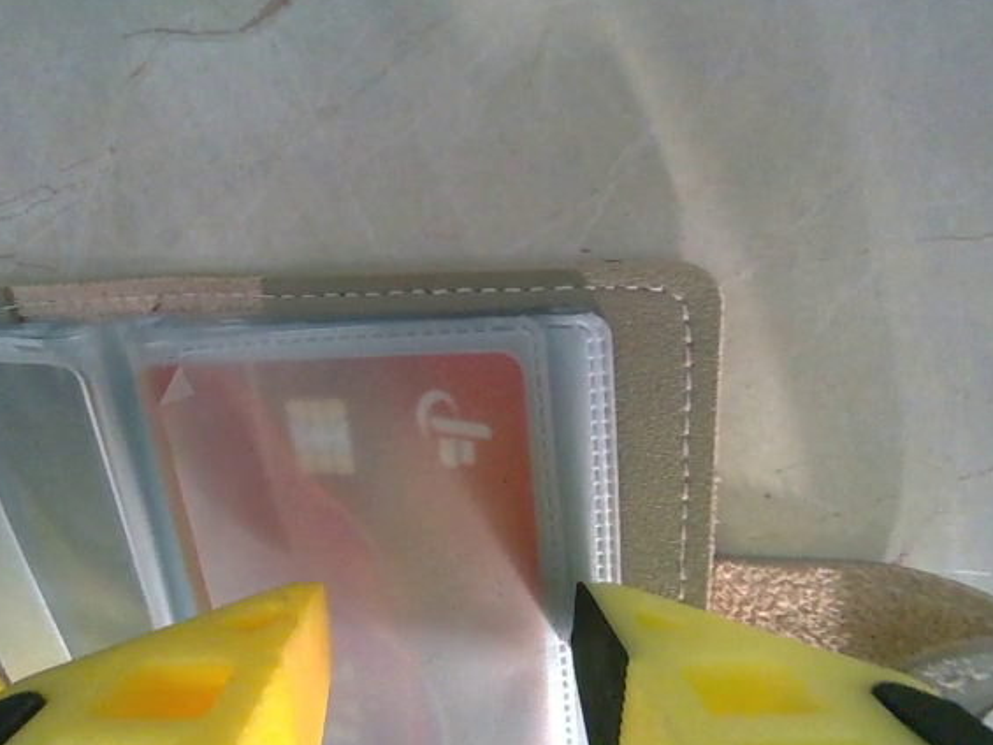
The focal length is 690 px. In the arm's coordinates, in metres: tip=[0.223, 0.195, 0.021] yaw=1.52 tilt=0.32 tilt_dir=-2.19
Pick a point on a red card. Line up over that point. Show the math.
Red card: at (361, 461)
Spot straight below the gripper: (463, 594)
Error right in the picture ≈ -0.014 m
Error up in the picture ≈ 0.019 m
Picture right, in the arm's axes = (cos(yaw), sin(yaw)) = (cos(1.52), sin(1.52)) = (0.051, 0.999)
Picture up, in the arm's axes = (-sin(yaw), cos(yaw)) = (-0.999, 0.051)
Move = error right * picture right + error up * picture up = -0.014 * (0.051, 0.999) + 0.019 * (-0.999, 0.051) = (-0.020, -0.013) m
New position = tip + move = (0.223, 0.195) + (-0.020, -0.013) = (0.203, 0.182) m
Length of the move = sqrt((-0.020)^2 + (-0.013)^2) = 0.024 m
Lined up already (within 0.02 m)? 0.024 >= 0.02, so no
